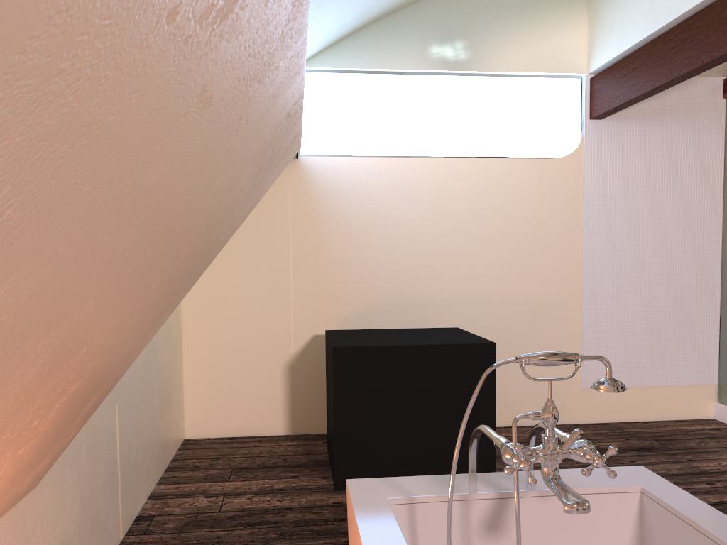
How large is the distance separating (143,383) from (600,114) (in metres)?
3.43

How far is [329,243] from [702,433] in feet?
9.49

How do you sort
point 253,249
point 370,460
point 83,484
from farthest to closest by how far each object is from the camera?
point 253,249 > point 370,460 > point 83,484

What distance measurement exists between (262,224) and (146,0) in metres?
3.87

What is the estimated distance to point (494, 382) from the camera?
11.0 feet

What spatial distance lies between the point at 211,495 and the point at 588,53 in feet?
12.6

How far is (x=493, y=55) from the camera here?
14.5 feet

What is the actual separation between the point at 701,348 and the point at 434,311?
204cm

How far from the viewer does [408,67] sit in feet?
14.3

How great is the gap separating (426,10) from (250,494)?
11.1 ft

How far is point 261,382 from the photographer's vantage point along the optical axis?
14.3 feet

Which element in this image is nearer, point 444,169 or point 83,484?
point 83,484

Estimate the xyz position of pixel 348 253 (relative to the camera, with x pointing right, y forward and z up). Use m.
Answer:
(-0.11, 4.34, 0.30)

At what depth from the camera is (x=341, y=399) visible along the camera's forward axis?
3.28 metres

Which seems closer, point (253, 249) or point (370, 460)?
point (370, 460)

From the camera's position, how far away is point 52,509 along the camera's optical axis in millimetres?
1996

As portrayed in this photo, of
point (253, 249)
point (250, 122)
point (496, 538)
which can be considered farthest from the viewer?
point (253, 249)

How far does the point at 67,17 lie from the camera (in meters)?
0.37

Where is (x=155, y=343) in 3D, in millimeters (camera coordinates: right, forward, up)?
(-1148, 3477, -251)

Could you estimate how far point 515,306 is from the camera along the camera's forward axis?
449cm

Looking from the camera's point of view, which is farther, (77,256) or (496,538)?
(496,538)

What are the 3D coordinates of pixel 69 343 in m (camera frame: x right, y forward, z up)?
(-0.45, 0.95, -0.07)

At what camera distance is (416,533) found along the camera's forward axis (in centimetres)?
149
